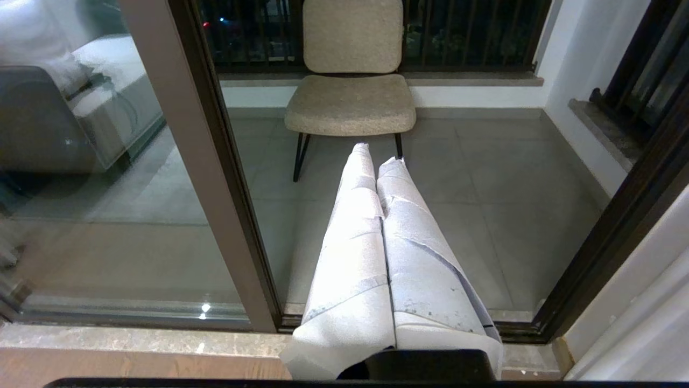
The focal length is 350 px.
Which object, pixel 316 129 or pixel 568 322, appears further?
pixel 316 129

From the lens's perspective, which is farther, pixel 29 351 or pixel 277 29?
pixel 277 29

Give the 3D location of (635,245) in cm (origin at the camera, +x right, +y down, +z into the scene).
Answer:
(65.9, 9.7, 78.7)

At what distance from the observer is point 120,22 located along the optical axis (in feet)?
1.979

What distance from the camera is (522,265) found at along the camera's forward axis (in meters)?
1.472

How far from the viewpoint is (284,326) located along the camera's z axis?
52.47 inches

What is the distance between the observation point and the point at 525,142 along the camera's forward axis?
2.046 metres

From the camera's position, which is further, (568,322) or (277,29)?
(277,29)

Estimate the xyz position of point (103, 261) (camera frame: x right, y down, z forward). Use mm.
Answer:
(-791, 193, 1141)

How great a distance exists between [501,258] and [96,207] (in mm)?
1471

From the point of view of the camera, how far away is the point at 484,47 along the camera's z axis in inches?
84.91

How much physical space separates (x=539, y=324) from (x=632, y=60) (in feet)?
4.106

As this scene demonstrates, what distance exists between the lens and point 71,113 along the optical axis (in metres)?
0.733

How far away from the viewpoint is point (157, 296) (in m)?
1.257

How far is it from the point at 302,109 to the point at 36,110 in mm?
1118

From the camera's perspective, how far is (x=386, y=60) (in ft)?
6.570

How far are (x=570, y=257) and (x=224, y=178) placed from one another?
1.436m

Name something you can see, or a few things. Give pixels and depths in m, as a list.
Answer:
- pale sofa (48, 108): 0.737 m
- stone threshold (135, 336): 1.322 m
